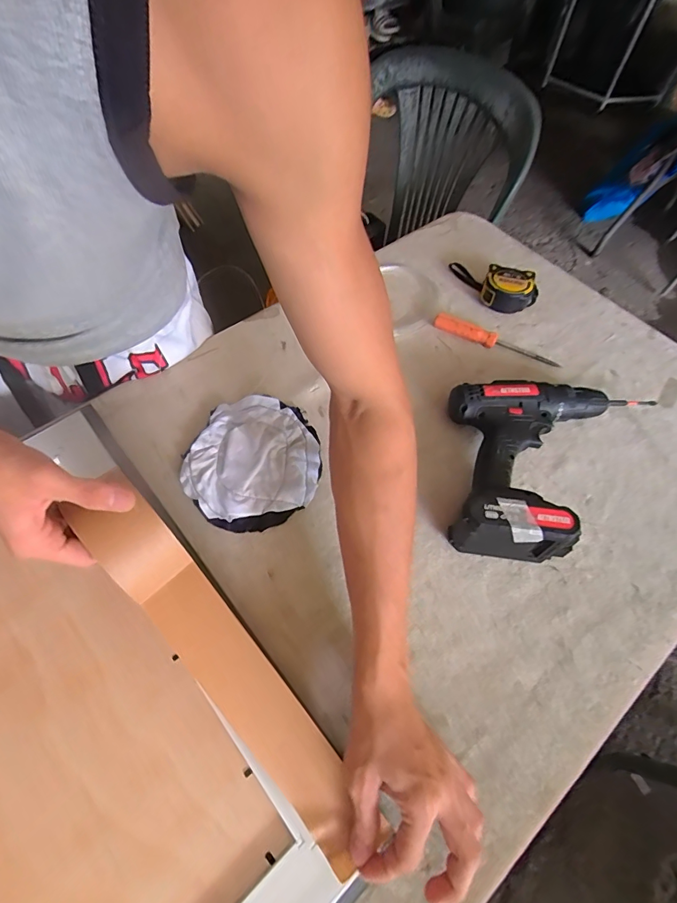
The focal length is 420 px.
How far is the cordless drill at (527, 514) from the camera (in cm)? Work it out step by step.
Opposite edges: (447, 403), (656, 403)
Real span across the view ≈ 22.7 cm
Span in pixels = 656 - 447 = 209 px
Distance from the camera = focal length * real span / span in pixels = 420 * 22.7 / 209 = 45.6 cm
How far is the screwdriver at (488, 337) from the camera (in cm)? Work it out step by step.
Opposite edges: (435, 318), (558, 368)
Real span across the view ≈ 18.1 cm
Span in pixels = sqrt((558 - 435)^2 + (368 - 318)^2) = 133 px
Distance from the camera = focal length * real span / span in pixels = 420 * 18.1 / 133 = 57.2 cm
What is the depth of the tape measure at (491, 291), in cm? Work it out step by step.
Opposite edges: (449, 270), (537, 286)
Real span across the view ≈ 13.1 cm
Span in pixels = sqrt((537 - 449)^2 + (286 - 270)^2) = 89 px
Distance from the camera = focal length * real span / span in pixels = 420 * 13.1 / 89 = 61.8 cm
